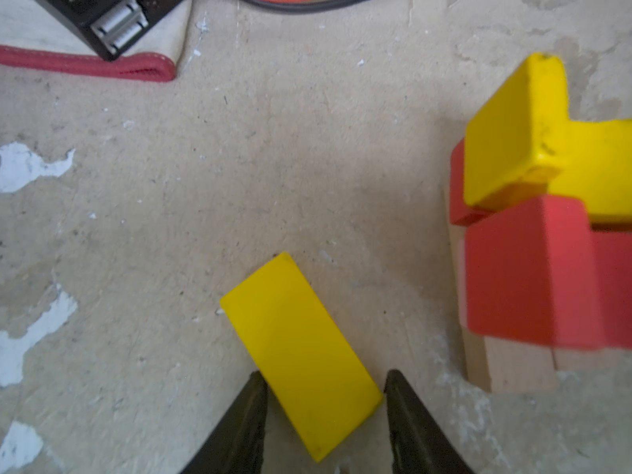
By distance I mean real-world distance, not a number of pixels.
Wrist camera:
Input: How far is the point at (167, 32) from the point at (527, 416)? Roughly is fine.
Output: 212mm
Input: What's the camera's distance to the point at (143, 352)? Roughly is fine.
Output: 102mm
Input: ok so the point at (343, 44) and the tower @ (534, 271), which one is further away from the camera in this shot
Output: the point at (343, 44)
Input: Could you estimate how far the yellow block @ (300, 352) is from the camera? Roughly is fine.
Output: 89mm
Input: Please report the distance between the lens and the point at (54, 149). Roughly is fine.
Output: 116mm
Input: Give me the depth of the point at (527, 416). Roughly is fine.
Output: 100mm
Input: Tell me how far into the scene the point at (167, 32) sits, measured from the camera. Roughly is fine.
Output: 121mm
